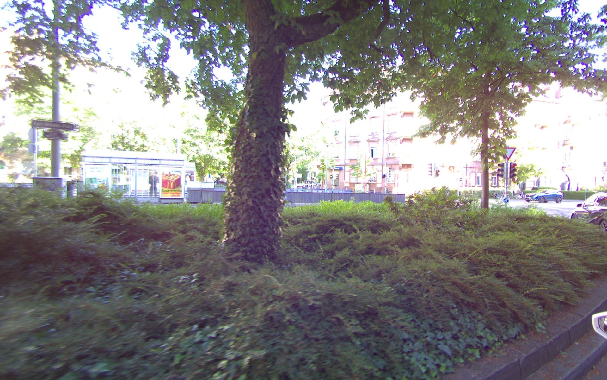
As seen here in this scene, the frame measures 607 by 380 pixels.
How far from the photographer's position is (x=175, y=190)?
18646mm

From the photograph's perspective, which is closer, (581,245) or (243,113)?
(243,113)

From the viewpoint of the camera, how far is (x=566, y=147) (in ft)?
178

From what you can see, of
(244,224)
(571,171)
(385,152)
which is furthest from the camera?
(571,171)

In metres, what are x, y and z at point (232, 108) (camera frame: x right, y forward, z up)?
(-0.98, 4.18, 1.07)

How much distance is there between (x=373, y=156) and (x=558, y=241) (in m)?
44.7

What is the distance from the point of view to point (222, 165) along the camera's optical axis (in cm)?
411

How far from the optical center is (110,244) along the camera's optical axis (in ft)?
15.8

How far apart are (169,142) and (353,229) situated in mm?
35861

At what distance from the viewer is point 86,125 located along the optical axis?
35.5 metres

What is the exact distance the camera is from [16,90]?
635 cm

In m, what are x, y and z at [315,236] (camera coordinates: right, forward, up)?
(0.17, 5.51, -0.75)

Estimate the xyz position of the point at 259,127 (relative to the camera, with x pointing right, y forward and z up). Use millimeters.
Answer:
(-572, 3851, 766)

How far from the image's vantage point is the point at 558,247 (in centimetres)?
485

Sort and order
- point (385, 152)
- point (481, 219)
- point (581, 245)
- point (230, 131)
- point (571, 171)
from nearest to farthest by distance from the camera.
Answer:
1. point (230, 131)
2. point (581, 245)
3. point (481, 219)
4. point (385, 152)
5. point (571, 171)

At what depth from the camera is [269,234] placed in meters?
4.07

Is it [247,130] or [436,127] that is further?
[436,127]

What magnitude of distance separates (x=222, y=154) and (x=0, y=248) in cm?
249

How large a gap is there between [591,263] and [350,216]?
3.91 meters

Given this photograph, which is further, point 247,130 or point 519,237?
point 519,237

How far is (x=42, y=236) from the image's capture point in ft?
10.9

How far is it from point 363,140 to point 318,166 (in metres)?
8.27

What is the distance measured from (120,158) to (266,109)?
17156 millimetres
